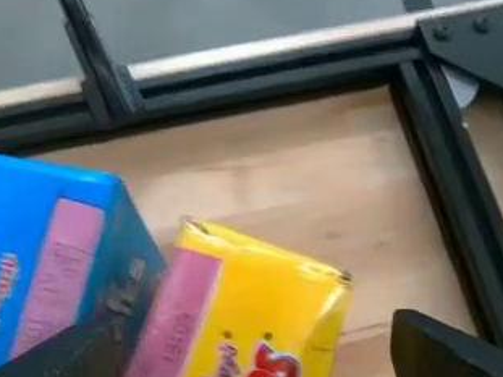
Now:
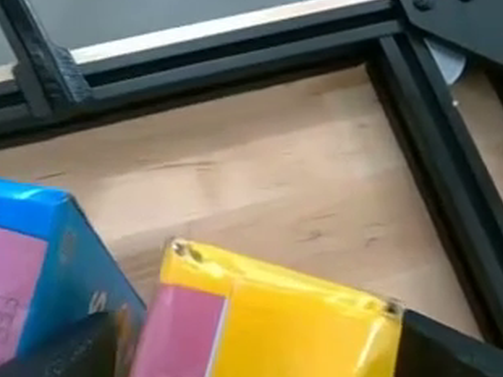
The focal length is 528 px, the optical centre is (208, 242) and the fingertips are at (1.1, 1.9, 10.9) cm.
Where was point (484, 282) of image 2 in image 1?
[480, 284]
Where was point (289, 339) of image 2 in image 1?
[267, 292]
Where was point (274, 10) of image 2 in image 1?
[306, 35]
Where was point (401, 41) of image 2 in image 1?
[420, 67]
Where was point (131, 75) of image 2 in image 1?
[177, 90]
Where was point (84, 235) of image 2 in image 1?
[130, 212]
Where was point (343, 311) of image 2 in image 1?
[310, 276]
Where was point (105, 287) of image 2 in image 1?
[144, 254]
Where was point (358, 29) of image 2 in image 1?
[380, 56]
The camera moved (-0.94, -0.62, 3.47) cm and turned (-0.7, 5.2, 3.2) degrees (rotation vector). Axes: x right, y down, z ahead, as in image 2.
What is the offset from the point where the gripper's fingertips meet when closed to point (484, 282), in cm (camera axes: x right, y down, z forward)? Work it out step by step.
Same point in image 1: (480, 284)
Lens distortion: small
Corrected for the turn = (480, 284) rotated by (0.7, -5.2, -3.2) degrees = (423, 263)
Disparity in x = 423 - 484 = -61 px
Pixels from centre = 423 - 208 = 215 px
Depth = (focal length * move right - pixels from centre * move ahead) / disparity = (528 * (-0.94) - 215 * 3.47) / (-61) = (-496.32 - 746.05) / (-61) = -1242.37 / (-61) = 20.4 cm
Right of the camera = (x - centre x) * depth / focal length = (484 - 208) * 20.4 / 528 = 10.7 cm
Down from the camera = (y - centre y) * depth / focal length = (282 - 242) * 20.4 / 528 = 1.5 cm
From the fingertips = (right, down, depth) - fingertips = (10.7, 1.5, 20.4) - (1.1, 1.9, 10.9) = (9.6, -0.4, 9.5) cm
If I closed now, would that point be between the fingertips? no
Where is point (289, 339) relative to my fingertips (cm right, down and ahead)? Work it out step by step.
Same point in image 1: (267, 292)
Lens distortion: small
Corrected for the turn = (267, 292) rotated by (0.7, -5.2, -3.2) degrees = (221, 283)
Disparity in x = 221 - 289 = -68 px
Pixels from centre = 221 - 208 = 13 px
Depth = (focal length * move right - pixels from centre * move ahead) / disparity = (528 * (-0.94) - 13 * 3.47) / (-68) = (-496.32 - 45.11) / (-68) = -541.43 / (-68) = 8.0 cm
Right of the camera = (x - centre x) * depth / focal length = (289 - 208) * 8.0 / 528 = 1.2 cm
Down from the camera = (y - centre y) * depth / focal length = (339 - 242) * 8.0 / 528 = 1.5 cm
From the fingertips = (right, down, depth) - fingertips = (1.2, 1.5, 8.0) - (1.1, 1.9, 10.9) = (0.1, -0.4, -2.9) cm
If I closed now, would that point be between the fingertips? maybe
